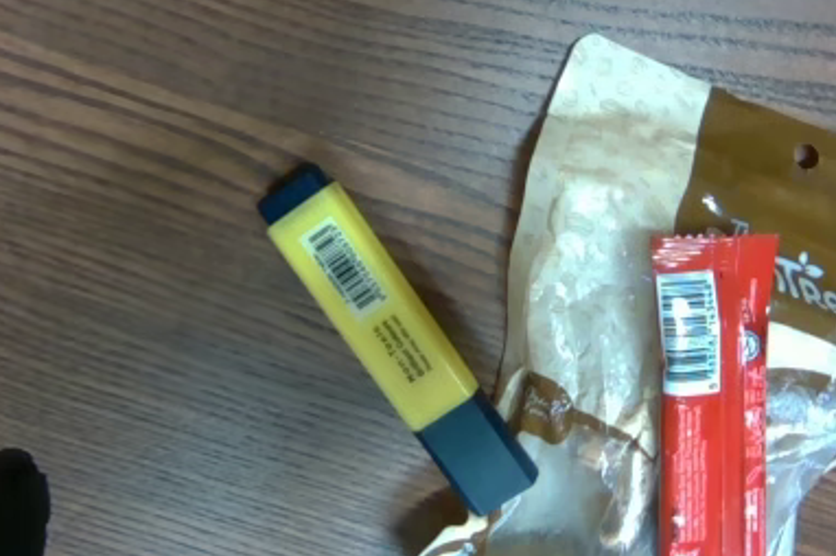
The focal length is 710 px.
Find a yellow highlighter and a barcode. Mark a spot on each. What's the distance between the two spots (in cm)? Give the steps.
Yellow highlighter: pixel (320, 230), depth ≈ 20.6 cm
Barcode: pixel (690, 322), depth ≈ 18.7 cm
Difference in the image plane ≈ 10.3 cm
Depth difference = 20.6 - 18.7 = 1.9 cm
Total distance = √(difference in the image plane² + depth difference²) = √(10.3² + 1.9²) = 10.5 cm
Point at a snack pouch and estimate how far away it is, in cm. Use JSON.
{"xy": [666, 158], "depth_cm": 20.5}
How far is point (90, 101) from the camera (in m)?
0.212
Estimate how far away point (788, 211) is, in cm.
20.7
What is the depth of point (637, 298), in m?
0.199
